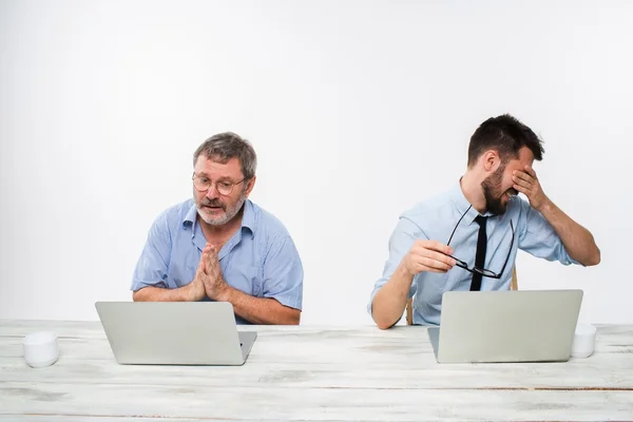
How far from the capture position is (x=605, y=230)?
2.60 m

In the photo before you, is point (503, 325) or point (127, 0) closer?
point (503, 325)

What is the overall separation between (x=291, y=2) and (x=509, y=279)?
150cm

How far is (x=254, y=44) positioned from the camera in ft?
8.65

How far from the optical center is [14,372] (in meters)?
1.50

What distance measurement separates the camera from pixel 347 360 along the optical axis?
5.04 feet

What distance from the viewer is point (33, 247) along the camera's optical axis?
9.40ft

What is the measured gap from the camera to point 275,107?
265 centimetres

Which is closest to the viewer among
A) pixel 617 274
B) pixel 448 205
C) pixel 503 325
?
pixel 503 325

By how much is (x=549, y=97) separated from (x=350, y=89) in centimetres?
85

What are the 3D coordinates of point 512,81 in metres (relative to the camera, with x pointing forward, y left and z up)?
(2.55, -0.84, 0.56)

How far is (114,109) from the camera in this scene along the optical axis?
2.71 meters

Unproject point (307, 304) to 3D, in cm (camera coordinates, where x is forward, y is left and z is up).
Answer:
(278, 4, -44)

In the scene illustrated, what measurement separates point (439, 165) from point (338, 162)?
449 millimetres

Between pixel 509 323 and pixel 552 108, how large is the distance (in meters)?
1.44

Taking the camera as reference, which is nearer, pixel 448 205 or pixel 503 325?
pixel 503 325

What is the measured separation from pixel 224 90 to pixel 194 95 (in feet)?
0.45

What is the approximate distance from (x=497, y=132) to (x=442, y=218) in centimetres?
37

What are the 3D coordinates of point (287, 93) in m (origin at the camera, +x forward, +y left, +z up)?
(2.64, 0.13, 0.52)

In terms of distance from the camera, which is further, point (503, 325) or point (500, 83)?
point (500, 83)

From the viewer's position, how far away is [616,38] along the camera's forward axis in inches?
98.5

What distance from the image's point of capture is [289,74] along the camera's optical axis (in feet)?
8.65

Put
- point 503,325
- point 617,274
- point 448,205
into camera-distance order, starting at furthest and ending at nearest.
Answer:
point 617,274 > point 448,205 > point 503,325
